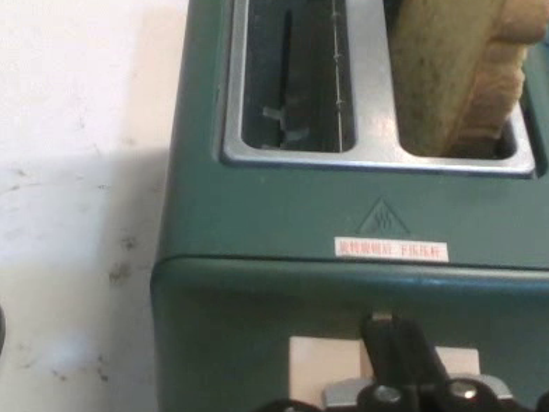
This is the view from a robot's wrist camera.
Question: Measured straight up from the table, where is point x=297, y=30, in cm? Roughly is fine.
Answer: Measured up from the table, point x=297, y=30 is at 11 cm.

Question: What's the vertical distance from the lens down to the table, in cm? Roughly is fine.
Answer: The camera is 34 cm above the table.

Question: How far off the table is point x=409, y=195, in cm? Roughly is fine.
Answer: Relative to the table, the height of point x=409, y=195 is 16 cm.

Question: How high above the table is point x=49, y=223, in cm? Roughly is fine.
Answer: Point x=49, y=223 is 0 cm above the table.

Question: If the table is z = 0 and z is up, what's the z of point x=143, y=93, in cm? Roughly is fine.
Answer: Measured up from the table, point x=143, y=93 is at 0 cm.

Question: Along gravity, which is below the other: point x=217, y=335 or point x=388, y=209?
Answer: The one that's lower is point x=217, y=335.

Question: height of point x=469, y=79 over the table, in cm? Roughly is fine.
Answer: Relative to the table, the height of point x=469, y=79 is 17 cm.

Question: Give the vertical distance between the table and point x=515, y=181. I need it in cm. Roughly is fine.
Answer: Measured up from the table, point x=515, y=181 is at 16 cm.

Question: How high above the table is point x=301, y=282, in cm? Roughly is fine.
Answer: Point x=301, y=282 is 16 cm above the table.

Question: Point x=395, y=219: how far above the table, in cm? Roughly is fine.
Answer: Relative to the table, the height of point x=395, y=219 is 16 cm.

